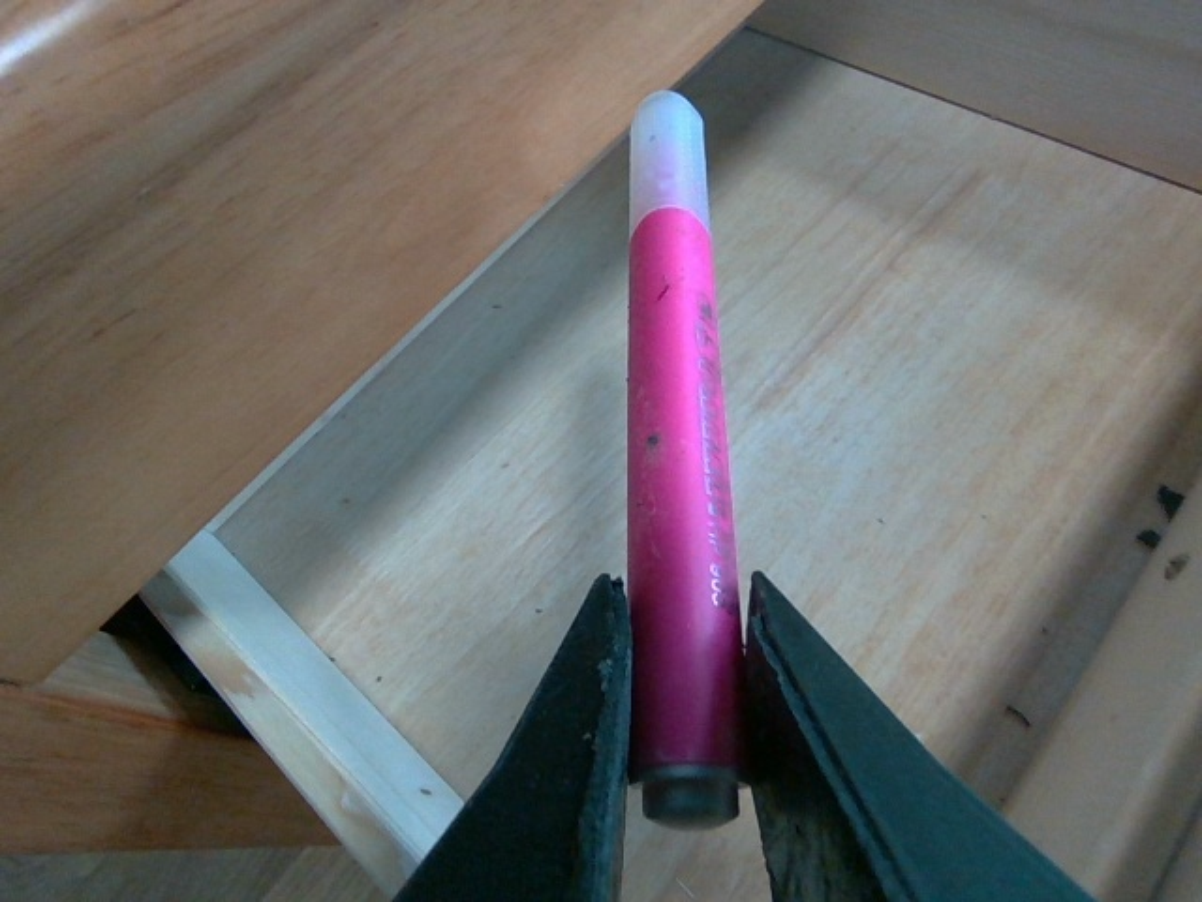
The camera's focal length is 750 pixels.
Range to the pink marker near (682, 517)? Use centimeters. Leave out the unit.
10.1
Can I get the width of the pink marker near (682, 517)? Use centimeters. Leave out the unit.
1.5
